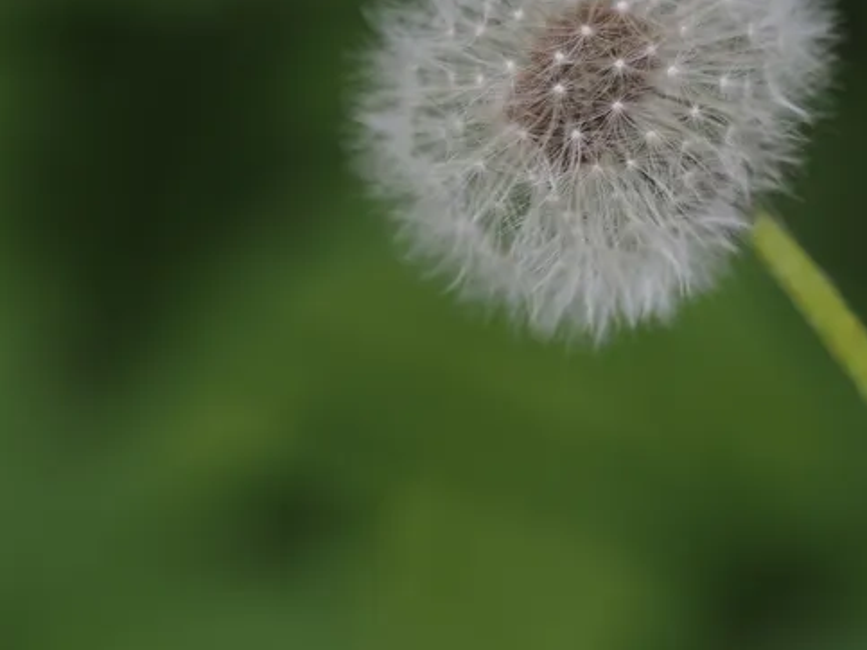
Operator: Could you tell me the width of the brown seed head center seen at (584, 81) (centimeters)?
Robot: 1.3 centimeters
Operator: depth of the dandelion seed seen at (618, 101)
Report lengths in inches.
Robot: Somewhere near 9.1 inches.
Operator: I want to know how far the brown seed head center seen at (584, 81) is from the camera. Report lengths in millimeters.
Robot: The depth is 232 millimeters.
